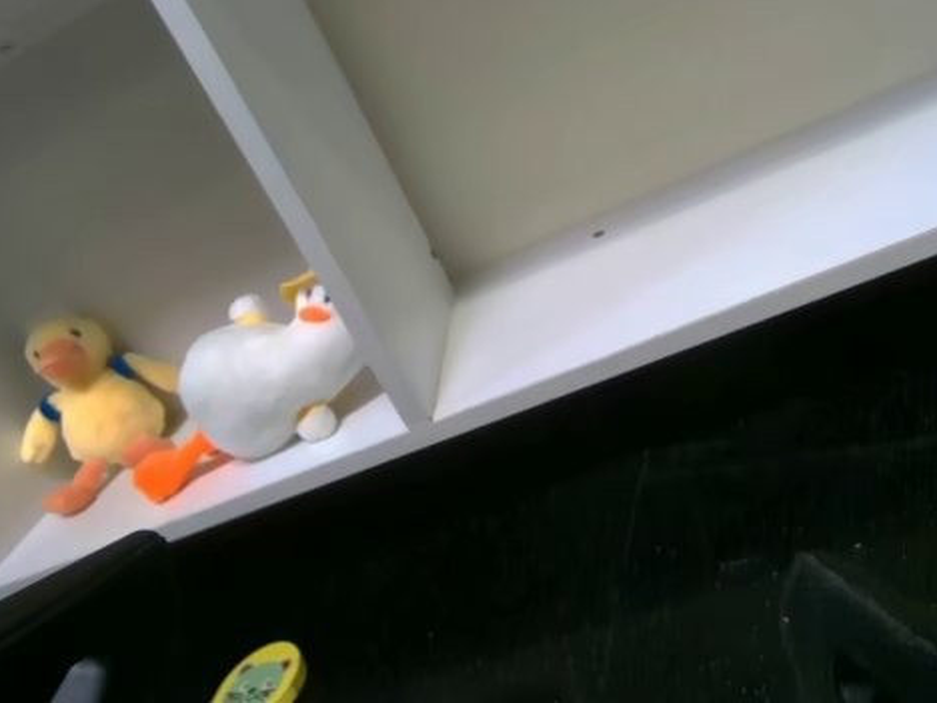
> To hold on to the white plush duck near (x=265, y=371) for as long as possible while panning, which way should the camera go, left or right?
left
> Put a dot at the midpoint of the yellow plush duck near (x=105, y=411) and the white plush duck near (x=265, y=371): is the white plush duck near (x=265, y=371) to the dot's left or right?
right
